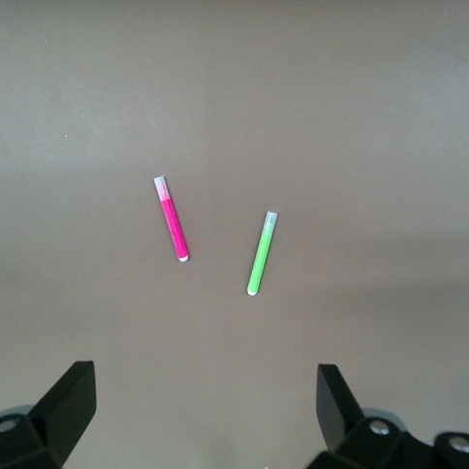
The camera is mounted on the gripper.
How far left or right should I steer the arm to line up with the pink pen seen at (159, 181) in cm? -> 9.7 to the left
Please report the left/right offset of the green pen seen at (270, 219) from the gripper. Report lengths in cm. -> 6.7 to the right
how far ahead along the gripper direction is the green pen seen at (270, 219)
Report lengths in cm. Just the number. -> 40.7
